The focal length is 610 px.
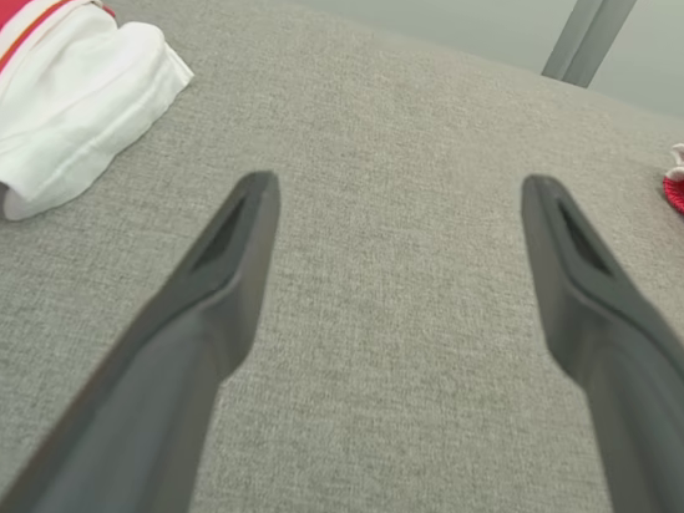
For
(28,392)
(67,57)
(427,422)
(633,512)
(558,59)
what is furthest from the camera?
(558,59)

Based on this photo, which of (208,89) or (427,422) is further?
(208,89)

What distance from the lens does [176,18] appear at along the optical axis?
1.200 feet

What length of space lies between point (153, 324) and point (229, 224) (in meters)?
0.02

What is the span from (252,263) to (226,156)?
0.648 feet

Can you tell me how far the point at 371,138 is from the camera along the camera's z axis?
12.53 inches

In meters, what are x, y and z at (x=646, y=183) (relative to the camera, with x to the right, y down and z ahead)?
(0.186, -0.044, 0.361)

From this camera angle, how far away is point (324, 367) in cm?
21.8

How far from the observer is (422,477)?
0.666 ft

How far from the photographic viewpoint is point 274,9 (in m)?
0.43

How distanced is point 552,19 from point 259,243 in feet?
2.49

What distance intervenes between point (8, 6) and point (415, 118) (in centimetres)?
21.1

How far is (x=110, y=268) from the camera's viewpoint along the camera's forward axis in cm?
22.3

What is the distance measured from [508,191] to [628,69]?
0.59 metres

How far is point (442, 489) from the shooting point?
0.20 metres

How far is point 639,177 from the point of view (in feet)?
1.20

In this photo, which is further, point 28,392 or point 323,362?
point 323,362

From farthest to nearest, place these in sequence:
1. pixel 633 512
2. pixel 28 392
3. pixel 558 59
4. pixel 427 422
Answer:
pixel 558 59 → pixel 427 422 → pixel 28 392 → pixel 633 512

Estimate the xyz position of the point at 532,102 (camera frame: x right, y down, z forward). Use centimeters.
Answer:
(13.6, -10.9, 41.6)

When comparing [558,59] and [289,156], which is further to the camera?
[558,59]

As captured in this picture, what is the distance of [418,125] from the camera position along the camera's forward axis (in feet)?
1.11

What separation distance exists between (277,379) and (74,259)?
0.08 meters

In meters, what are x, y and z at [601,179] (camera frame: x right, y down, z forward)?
(0.154, -0.045, 0.350)
